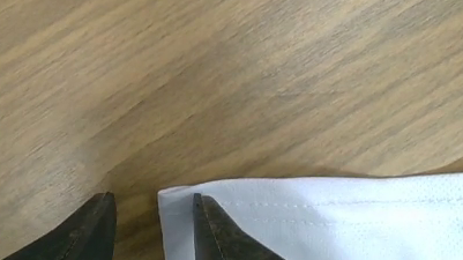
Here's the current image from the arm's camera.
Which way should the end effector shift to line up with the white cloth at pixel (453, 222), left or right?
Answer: right
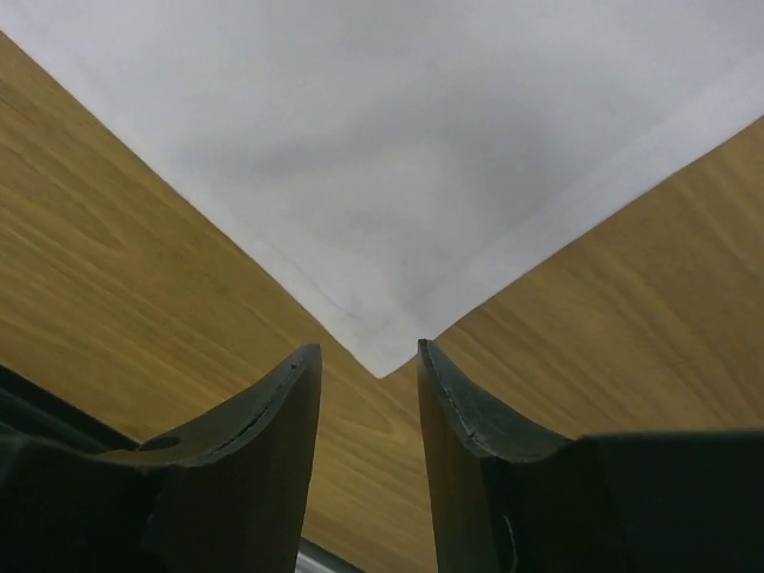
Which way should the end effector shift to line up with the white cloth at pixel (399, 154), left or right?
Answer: right
